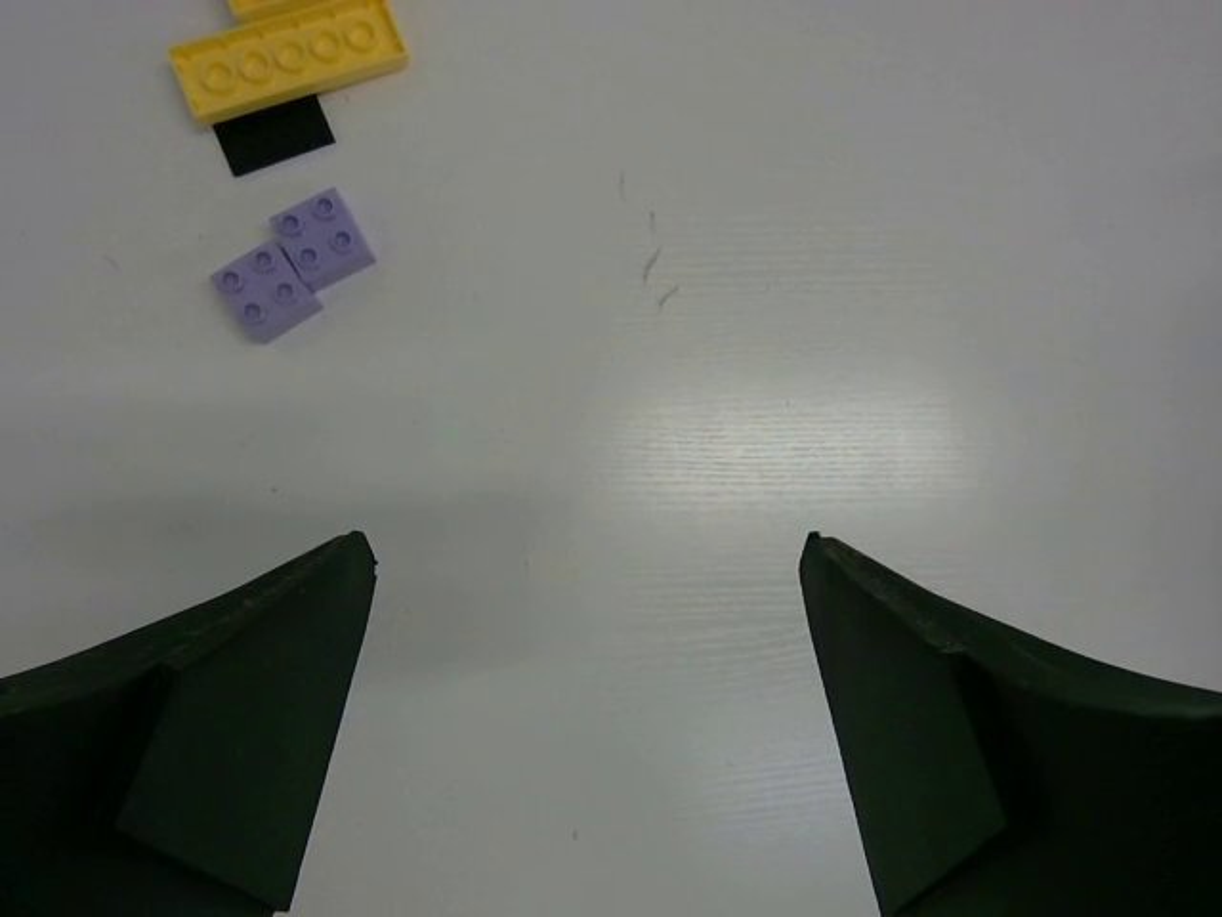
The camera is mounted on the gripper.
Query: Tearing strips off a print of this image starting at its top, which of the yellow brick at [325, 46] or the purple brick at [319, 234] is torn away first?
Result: the yellow brick
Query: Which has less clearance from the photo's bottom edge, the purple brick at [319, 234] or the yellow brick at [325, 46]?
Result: the purple brick
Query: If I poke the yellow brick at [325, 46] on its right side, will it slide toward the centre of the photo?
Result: no
